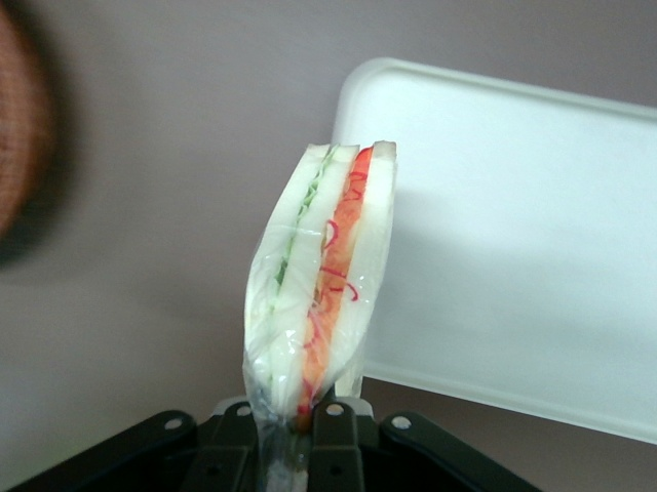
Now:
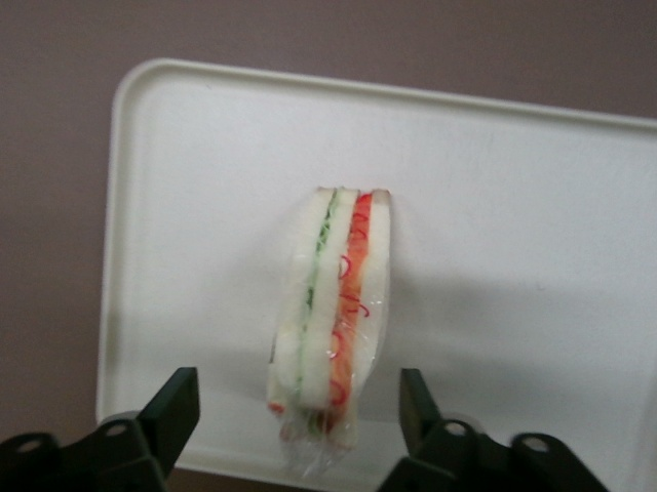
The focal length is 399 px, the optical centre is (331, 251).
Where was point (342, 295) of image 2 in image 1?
moved
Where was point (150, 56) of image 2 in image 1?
[376, 57]
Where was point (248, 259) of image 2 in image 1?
[434, 225]
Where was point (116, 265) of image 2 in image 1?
hidden
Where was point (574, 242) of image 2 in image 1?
out of view
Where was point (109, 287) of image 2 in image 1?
hidden
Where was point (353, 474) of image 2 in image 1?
[489, 391]
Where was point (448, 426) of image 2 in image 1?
on the gripper
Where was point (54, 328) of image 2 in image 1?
hidden
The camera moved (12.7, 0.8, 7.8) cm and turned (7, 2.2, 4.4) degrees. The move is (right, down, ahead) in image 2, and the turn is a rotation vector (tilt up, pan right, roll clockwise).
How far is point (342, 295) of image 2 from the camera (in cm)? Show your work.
Match in image 1: it moved, so can't triangulate
Depth by eye ~ 19.2 cm
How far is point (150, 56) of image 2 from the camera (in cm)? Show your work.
Match in image 1: (376, 57)
Lens distortion: small
Without the rotation = (376, 57) rotated by (-7, -2.2, -4.4) degrees = (346, 112)
Parallax in x = 346 - 150 = 196 px
Pixels from centre = 346 - 331 = 15 px
Depth = (focal length * move right - pixels from centre * move ahead) / parallax = (399 * 12.7 - 15 * 7.8) / 196 = (5067.3 - 117) / 196 = 4950.3 / 196 = 25.3 cm
